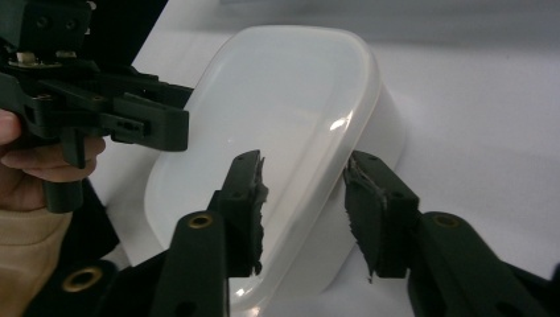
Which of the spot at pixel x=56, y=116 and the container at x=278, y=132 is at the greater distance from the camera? the spot at pixel x=56, y=116
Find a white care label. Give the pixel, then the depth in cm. can't see any white care label
